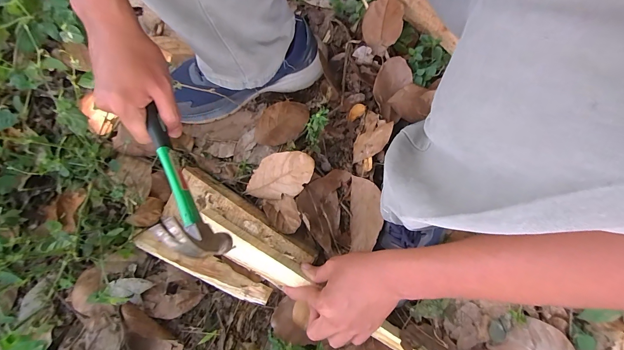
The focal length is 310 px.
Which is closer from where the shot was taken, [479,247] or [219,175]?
[479,247]

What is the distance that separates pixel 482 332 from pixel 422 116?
32.5cm

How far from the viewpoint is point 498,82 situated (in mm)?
117

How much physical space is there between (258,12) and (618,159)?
371mm

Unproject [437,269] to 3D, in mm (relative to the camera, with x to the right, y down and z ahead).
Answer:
(117, 88, 286)

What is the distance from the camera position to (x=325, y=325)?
1.173ft

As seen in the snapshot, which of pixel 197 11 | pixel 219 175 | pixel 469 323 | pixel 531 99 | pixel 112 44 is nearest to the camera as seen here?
pixel 531 99

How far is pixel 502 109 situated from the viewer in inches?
4.67

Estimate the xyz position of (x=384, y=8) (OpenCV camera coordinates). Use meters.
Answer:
(0.120, -0.275, 0.513)

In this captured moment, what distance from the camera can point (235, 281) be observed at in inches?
17.10

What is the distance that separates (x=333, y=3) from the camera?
573mm

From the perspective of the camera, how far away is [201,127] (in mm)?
526

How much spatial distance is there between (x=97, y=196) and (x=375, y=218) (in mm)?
412

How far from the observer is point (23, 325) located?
41.6 centimetres

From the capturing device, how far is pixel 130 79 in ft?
1.030

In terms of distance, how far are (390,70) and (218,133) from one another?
305mm

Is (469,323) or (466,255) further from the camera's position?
(469,323)

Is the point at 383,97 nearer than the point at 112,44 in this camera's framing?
No

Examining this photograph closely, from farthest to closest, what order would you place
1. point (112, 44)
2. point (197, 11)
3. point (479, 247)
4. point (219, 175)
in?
1. point (219, 175)
2. point (197, 11)
3. point (112, 44)
4. point (479, 247)

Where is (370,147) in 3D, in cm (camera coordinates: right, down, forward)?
(9.2, -4.3, 48.1)

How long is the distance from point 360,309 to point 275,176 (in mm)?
218

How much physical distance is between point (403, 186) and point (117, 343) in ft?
1.404

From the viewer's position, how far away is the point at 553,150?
0.343 ft
